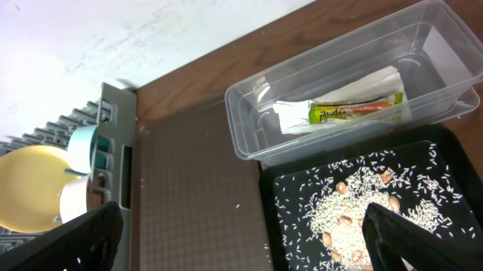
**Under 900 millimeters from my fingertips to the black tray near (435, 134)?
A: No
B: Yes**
B

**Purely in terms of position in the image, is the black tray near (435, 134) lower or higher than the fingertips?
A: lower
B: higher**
B

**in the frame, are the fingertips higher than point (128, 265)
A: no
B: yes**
B

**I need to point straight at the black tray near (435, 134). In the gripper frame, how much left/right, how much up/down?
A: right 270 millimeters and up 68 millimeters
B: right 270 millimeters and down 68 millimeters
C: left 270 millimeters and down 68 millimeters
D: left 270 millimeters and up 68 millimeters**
B

